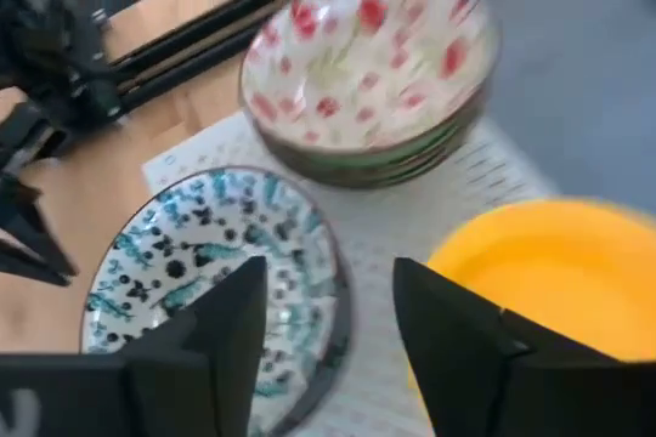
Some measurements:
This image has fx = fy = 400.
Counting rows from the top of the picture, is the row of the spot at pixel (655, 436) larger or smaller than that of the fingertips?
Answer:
The row number is larger for the spot at pixel (655, 436).
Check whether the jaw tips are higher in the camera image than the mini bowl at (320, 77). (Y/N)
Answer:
N.
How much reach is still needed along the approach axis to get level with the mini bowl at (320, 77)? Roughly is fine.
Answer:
The mini bowl at (320, 77) is 0.17 m ahead.
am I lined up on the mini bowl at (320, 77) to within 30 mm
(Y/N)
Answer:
N
